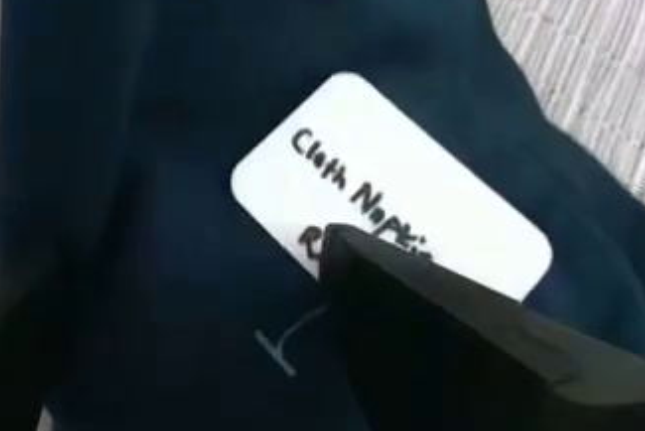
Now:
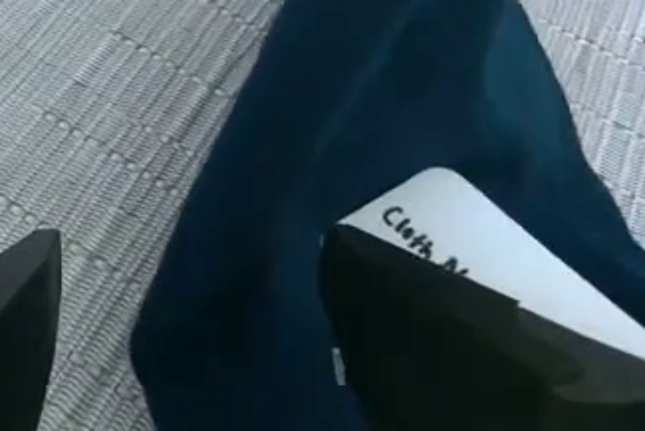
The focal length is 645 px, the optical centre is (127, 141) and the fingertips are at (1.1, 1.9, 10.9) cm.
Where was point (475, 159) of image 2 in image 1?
[375, 57]
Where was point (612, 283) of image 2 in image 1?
[530, 199]
